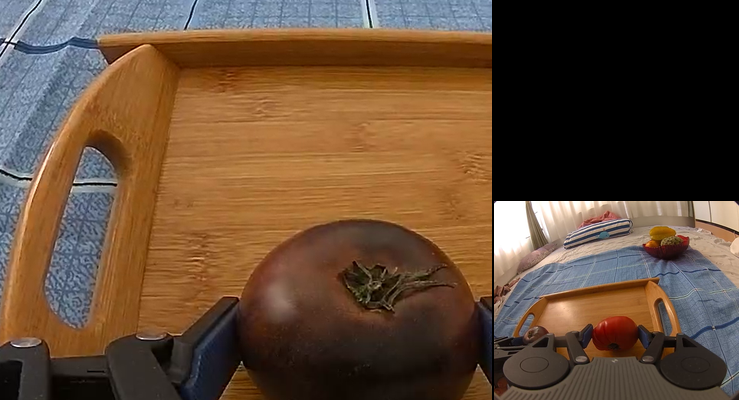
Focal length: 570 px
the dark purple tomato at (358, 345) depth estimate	12 centimeters
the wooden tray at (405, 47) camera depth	27 centimeters
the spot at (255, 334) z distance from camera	13 centimeters
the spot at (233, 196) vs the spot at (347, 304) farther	the spot at (233, 196)
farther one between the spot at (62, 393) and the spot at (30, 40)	the spot at (30, 40)
